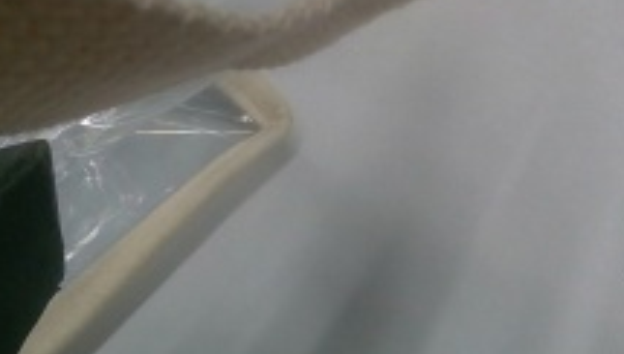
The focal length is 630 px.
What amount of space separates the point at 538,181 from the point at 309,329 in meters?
0.09

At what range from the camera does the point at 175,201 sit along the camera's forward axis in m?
0.16

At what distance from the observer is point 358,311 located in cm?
16.0

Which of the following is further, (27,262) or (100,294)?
(100,294)

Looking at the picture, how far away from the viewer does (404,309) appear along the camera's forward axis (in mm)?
162

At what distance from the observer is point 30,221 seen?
8.2cm

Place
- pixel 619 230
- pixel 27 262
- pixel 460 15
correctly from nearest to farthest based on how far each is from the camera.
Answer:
1. pixel 27 262
2. pixel 619 230
3. pixel 460 15

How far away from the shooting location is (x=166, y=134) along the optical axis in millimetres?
180

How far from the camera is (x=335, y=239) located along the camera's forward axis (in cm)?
17.1

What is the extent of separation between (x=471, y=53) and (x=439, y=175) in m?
0.06

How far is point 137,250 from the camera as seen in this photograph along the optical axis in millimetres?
150

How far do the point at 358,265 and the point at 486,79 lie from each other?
0.297ft

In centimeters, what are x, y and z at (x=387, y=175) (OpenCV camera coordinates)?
(2.2, -0.1, 18.7)

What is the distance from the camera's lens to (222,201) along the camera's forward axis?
0.17m

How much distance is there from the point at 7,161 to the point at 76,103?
3.5cm

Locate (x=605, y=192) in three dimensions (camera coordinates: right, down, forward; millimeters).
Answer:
(89, 4, 196)

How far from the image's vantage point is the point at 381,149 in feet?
0.63

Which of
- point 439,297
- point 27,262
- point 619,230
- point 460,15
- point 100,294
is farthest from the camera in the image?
point 460,15

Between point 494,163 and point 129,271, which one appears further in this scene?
point 494,163

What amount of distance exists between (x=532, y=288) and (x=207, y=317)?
0.280 feet

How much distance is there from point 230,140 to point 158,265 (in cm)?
4.4

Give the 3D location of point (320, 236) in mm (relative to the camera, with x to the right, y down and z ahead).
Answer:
(2, 16, 171)

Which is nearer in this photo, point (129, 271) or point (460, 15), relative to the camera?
point (129, 271)
